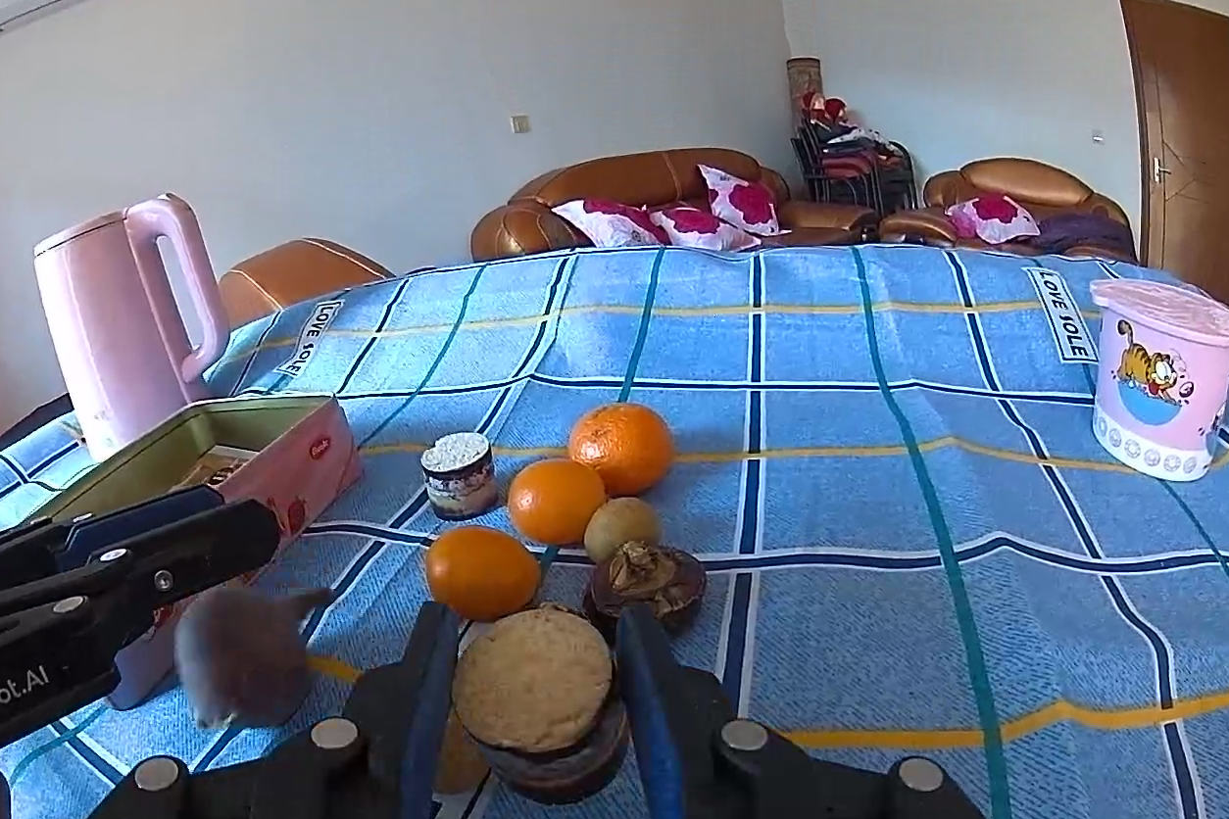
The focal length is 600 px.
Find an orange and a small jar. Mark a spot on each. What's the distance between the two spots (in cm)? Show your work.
Orange: at (625, 440), depth ~ 25.3 cm
Small jar: at (463, 484), depth ~ 26.4 cm
Difference in the image plane ~ 7.2 cm
Depth difference = 26.4 - 25.3 = 1.1 cm
Distance = sqrt(difference in the image plane**2 + depth difference**2) = sqrt(7.2**2 + 1.1**2) = 7.3 cm
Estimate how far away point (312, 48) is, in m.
1.945
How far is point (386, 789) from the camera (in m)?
0.067
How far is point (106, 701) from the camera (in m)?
0.187
